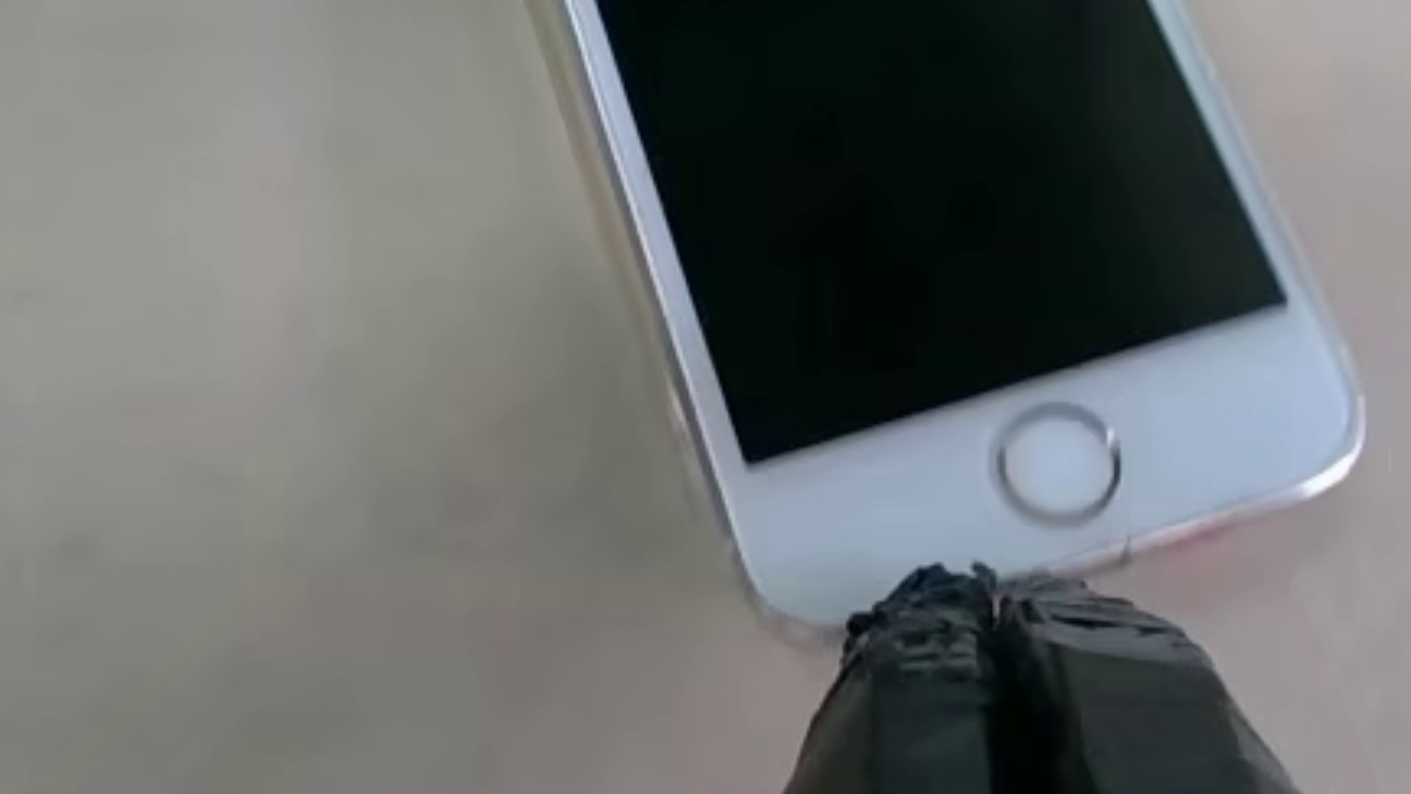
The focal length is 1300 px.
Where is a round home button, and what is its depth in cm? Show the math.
Location: (1056, 459)
Edge pixels: (1016, 420), (1102, 506)
Size in pixels = √((1102 − 1016)² + (506 − 420)²) = 122 px
Actual size ≈ 1.1 cm
Distance = focal length × actual size ÷ size in pixels = 1300 × 1.1 ÷ 122 = 11.7 cm
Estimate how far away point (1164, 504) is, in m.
0.12
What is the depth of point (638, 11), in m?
0.13
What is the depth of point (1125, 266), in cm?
12.3
